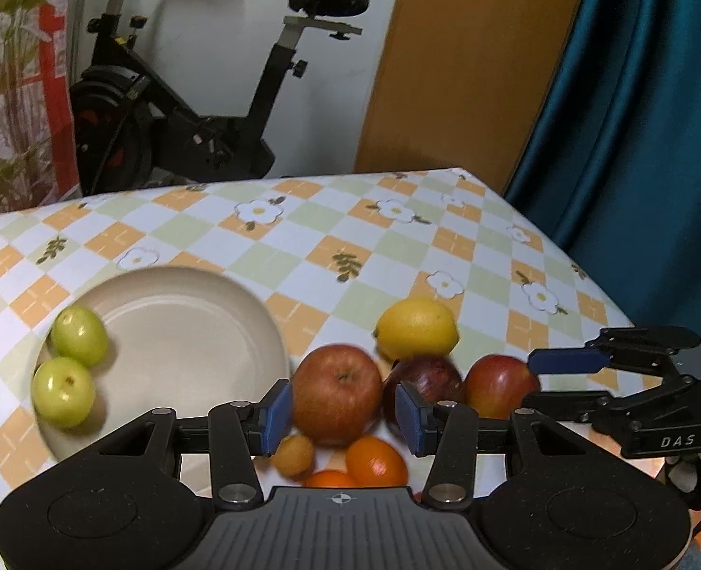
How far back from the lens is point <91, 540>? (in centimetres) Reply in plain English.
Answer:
Roughly 3 cm from the viewpoint.
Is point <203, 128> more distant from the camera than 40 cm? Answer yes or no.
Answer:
Yes
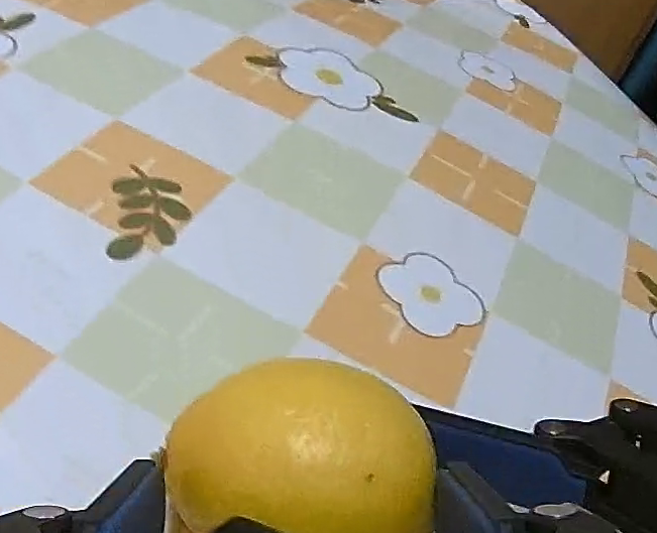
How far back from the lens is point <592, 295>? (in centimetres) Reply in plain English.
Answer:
Roughly 31 cm from the viewpoint.
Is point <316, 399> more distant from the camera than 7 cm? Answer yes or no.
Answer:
Yes
